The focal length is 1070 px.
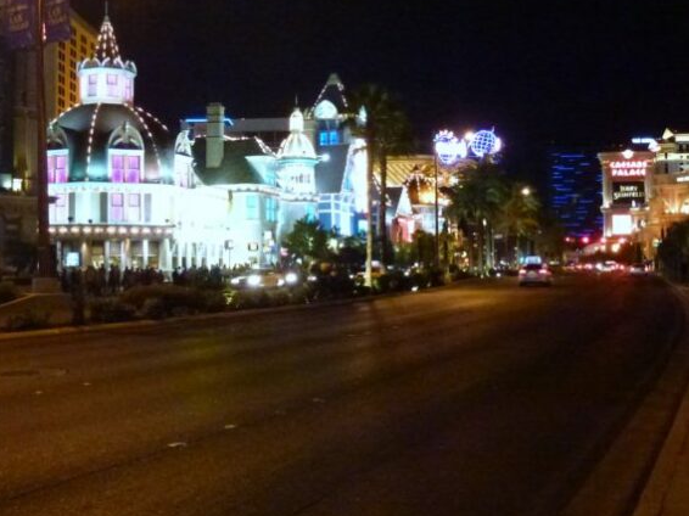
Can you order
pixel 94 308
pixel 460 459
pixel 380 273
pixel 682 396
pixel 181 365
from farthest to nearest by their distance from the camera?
pixel 380 273
pixel 94 308
pixel 181 365
pixel 682 396
pixel 460 459

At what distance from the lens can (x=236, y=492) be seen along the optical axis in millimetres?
8369

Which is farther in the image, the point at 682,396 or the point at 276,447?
the point at 682,396

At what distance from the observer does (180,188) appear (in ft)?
243

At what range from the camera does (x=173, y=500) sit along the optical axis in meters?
7.98

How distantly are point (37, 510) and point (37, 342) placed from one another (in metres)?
16.8

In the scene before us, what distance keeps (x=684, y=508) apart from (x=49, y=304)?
76.6 ft

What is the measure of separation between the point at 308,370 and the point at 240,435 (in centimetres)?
633

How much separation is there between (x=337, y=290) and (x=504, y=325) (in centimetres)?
1938

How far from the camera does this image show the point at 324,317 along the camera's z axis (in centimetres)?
3435

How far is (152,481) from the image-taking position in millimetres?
8617

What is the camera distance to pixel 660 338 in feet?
82.5

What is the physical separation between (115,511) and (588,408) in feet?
25.0

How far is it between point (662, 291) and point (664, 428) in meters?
49.1

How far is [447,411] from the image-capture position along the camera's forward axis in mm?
13140

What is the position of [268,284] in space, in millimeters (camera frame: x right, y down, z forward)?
(-3447, 1183, 48264)

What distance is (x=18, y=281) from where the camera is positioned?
4547 cm

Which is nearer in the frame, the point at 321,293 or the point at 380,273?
the point at 321,293

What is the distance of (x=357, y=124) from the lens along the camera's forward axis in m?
61.7

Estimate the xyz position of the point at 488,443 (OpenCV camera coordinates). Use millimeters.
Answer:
(1440, 1870, 11025)

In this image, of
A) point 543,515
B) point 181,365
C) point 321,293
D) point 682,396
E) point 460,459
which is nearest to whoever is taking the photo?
point 543,515

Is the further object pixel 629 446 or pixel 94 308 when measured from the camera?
pixel 94 308

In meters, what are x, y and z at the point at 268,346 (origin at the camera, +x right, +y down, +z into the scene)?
(-1.58, 1.82, 22.10)
